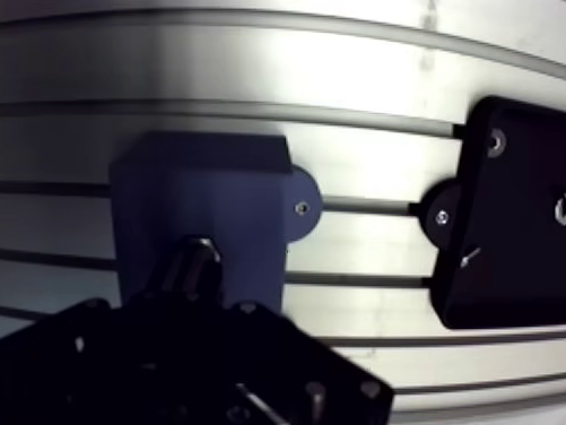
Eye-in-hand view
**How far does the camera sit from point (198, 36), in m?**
0.21 m

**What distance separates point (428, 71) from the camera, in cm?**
22 cm

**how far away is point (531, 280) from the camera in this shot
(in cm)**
27 cm

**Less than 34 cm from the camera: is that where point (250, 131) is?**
yes

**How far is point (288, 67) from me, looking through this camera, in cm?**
22 cm

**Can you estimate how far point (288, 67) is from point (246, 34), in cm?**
3 cm

